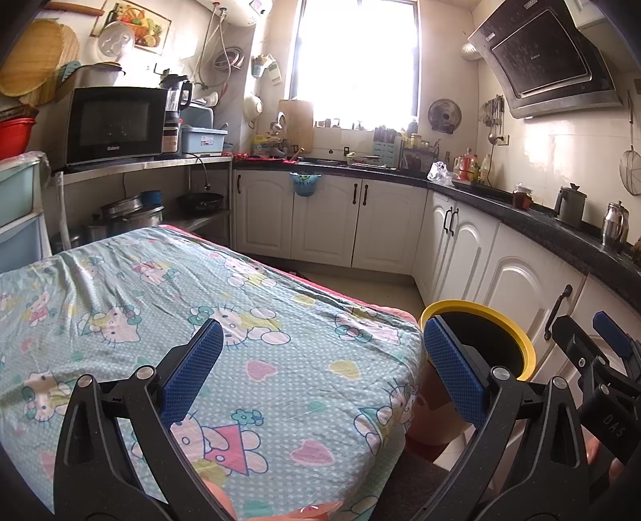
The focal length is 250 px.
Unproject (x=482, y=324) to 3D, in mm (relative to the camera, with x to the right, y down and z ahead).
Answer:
(383, 163, 477)

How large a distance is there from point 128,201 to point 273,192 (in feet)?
2.97

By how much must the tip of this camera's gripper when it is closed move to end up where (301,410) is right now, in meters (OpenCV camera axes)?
(-0.018, 0.114, 0.072)

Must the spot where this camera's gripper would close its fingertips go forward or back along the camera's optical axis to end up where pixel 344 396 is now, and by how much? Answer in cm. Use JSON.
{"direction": "forward", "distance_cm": 9.3}

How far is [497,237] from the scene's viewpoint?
2.020ft

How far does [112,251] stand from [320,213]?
48.66 inches

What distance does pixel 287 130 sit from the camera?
183.8cm

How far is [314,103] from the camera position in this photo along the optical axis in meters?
1.78

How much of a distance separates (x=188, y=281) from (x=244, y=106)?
176.0 centimetres

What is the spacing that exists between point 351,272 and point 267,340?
139.7 cm

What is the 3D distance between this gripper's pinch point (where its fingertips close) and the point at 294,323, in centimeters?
21.5

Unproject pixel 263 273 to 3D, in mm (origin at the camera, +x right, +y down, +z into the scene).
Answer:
(-106, 35, 456)

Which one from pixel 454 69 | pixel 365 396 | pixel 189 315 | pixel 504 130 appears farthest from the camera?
pixel 454 69

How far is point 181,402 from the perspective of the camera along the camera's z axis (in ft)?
0.21

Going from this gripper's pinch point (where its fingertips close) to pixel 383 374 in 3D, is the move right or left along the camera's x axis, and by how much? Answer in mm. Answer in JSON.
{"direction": "right", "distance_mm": 73}

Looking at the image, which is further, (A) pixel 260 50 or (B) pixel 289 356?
(A) pixel 260 50

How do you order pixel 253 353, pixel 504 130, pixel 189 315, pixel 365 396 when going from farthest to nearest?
pixel 504 130 → pixel 189 315 → pixel 253 353 → pixel 365 396

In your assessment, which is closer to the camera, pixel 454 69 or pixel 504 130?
pixel 504 130

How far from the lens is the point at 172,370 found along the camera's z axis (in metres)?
0.07

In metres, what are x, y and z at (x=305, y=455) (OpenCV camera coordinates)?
(-0.012, 0.167, 0.156)

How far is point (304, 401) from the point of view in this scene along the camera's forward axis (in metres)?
0.21

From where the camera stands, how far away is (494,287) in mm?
608

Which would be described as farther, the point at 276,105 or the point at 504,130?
the point at 276,105

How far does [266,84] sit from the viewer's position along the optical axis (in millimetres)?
1747

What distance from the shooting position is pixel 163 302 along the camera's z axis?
32.4 cm

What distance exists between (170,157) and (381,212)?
4.015 feet

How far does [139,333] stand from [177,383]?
10.82 inches
